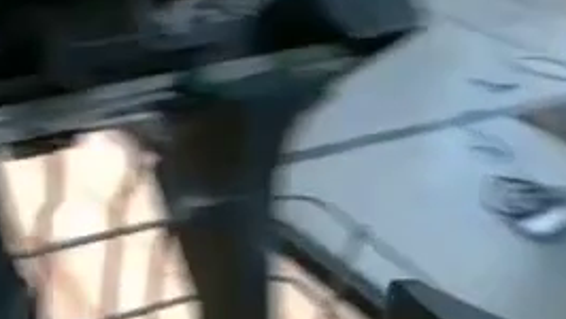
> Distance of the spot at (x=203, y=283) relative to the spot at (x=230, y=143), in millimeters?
38 millimeters
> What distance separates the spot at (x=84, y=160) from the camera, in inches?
25.0 inches
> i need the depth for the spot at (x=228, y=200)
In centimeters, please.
16.6 centimeters
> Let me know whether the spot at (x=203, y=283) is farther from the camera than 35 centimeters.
no
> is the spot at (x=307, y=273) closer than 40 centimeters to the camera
no
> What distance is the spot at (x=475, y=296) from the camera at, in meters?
2.116 meters
